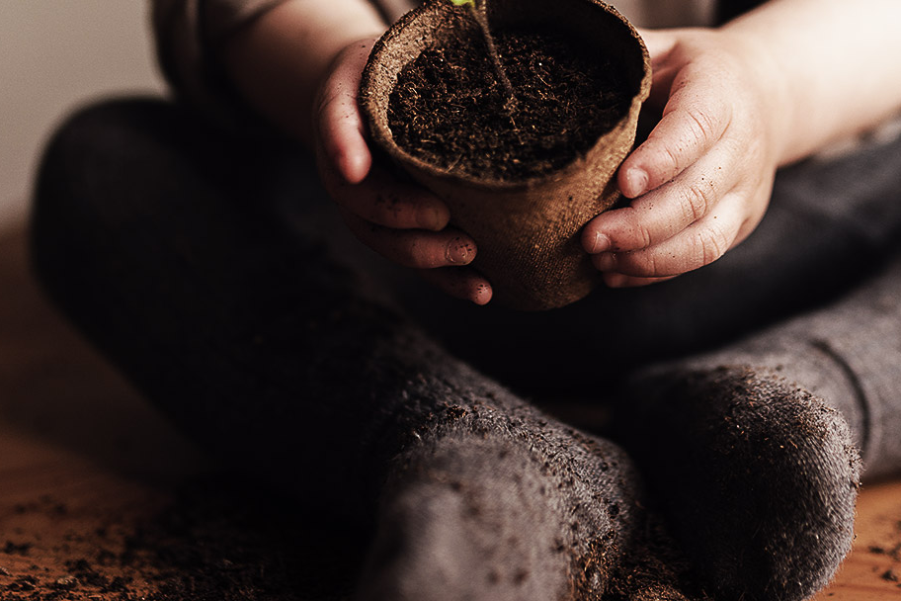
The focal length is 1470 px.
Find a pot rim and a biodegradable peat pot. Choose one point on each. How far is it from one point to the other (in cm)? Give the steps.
Pot rim: pixel (500, 183), depth ≈ 38.2 cm
Biodegradable peat pot: pixel (532, 191), depth ≈ 38.3 cm
Offset in the image plane ≈ 0.9 cm
Depth offset = 38.3 − 38.2 = 0.1 cm
Total distance = √(offset in the image plane² + depth offset²) = √(0.9² + 0.1²) = 0.9 cm
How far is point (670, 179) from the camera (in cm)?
41.2
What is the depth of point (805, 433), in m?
0.425
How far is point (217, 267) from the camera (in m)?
0.528
